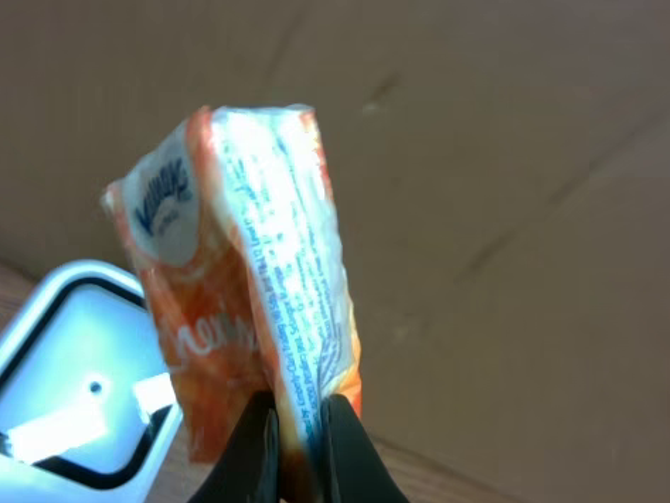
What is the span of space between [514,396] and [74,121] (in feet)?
1.047

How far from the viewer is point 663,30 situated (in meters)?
0.168

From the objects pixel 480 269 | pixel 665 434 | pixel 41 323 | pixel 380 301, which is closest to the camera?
pixel 41 323

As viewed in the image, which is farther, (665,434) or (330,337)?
(665,434)

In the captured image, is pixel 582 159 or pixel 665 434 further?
pixel 665 434

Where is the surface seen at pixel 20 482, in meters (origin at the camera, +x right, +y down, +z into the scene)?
(-0.126, 0.092, 0.177)

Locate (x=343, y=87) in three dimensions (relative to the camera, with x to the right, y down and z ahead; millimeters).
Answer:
(3, -70, 197)

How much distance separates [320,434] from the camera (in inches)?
3.29

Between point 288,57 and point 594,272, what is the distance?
187mm

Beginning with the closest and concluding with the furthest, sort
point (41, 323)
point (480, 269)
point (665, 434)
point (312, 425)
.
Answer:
point (312, 425) < point (41, 323) < point (480, 269) < point (665, 434)

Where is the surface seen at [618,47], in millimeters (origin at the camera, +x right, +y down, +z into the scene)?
(106, -76, 175)

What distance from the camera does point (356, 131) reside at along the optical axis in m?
0.209

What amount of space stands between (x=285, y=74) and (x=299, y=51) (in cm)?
1.2

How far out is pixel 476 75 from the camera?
0.613 ft

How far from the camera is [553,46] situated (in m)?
0.177

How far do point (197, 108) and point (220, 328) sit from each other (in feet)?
0.497

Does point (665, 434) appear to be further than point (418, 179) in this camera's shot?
Yes

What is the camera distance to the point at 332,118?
0.206 metres

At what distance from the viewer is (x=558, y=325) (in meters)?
0.271

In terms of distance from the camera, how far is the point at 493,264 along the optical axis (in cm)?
24.8

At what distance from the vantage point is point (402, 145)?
210 millimetres

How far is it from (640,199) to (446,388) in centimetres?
17.5
